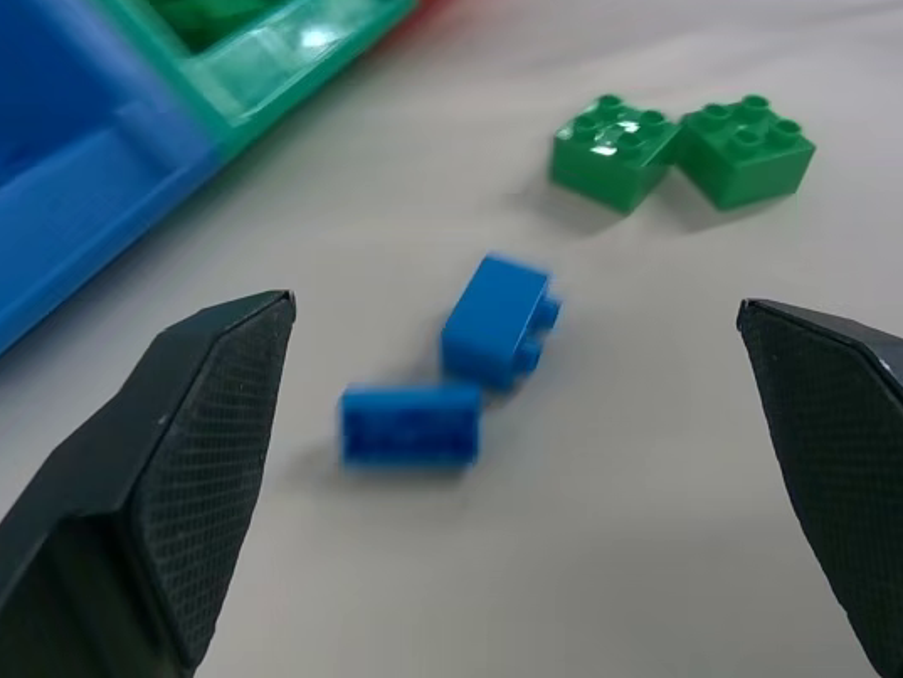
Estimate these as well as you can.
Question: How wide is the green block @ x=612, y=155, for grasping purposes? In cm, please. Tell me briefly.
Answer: The width across the green block @ x=612, y=155 works out to 3.7 centimetres.

